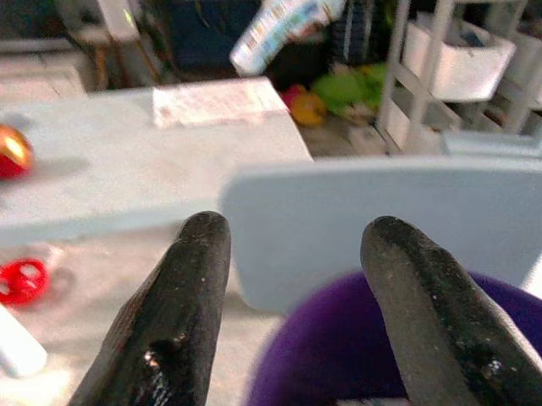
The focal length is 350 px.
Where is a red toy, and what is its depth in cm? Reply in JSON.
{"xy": [13, 150], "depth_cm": 58.1}
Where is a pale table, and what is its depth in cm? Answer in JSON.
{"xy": [111, 160], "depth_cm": 66.8}
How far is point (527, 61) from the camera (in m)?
1.098
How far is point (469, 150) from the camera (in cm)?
99.9
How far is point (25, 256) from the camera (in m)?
1.068
